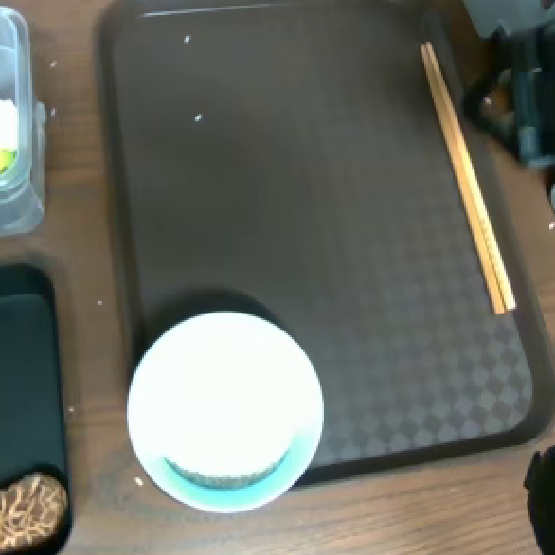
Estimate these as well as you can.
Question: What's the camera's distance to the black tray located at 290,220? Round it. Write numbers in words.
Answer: Forty-seven centimetres.

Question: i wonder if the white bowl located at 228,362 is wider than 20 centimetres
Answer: No.

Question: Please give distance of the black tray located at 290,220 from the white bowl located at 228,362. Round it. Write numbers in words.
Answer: Twelve centimetres.

